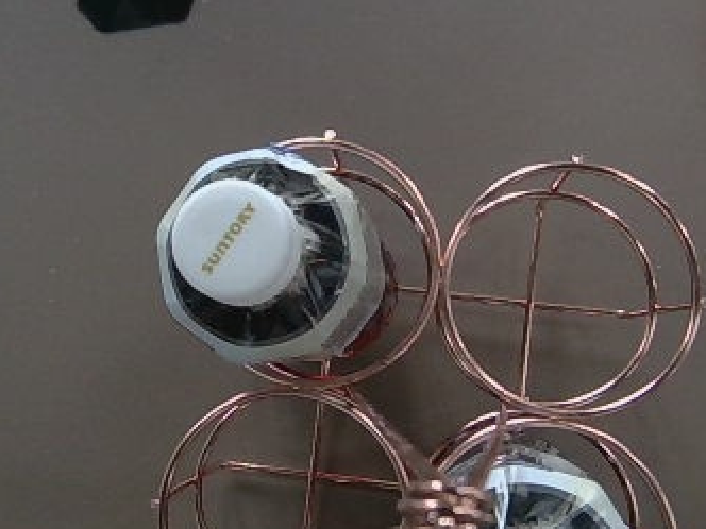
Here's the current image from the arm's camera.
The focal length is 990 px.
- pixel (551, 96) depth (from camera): 473 mm.
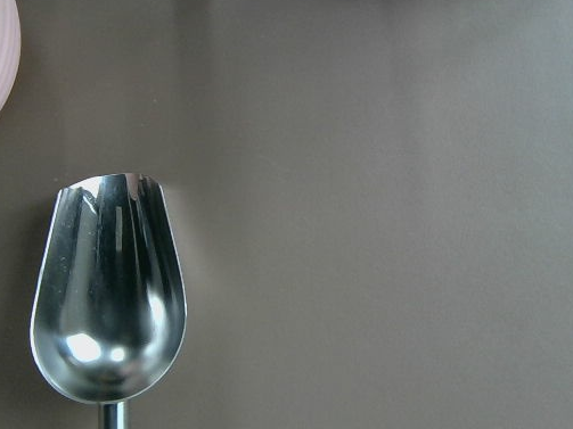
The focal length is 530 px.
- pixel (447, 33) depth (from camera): 368 mm.
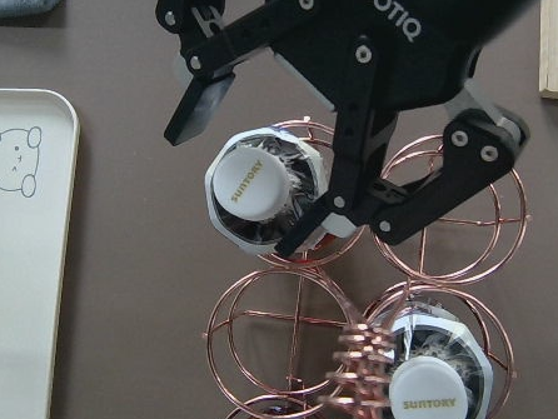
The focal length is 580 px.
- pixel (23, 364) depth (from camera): 465 mm.
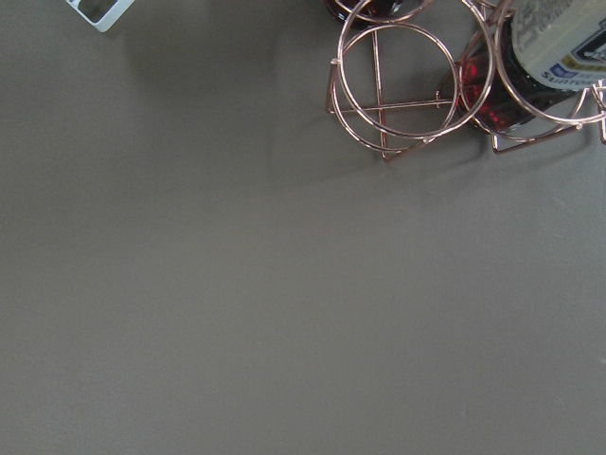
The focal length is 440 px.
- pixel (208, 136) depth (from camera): 360 mm.
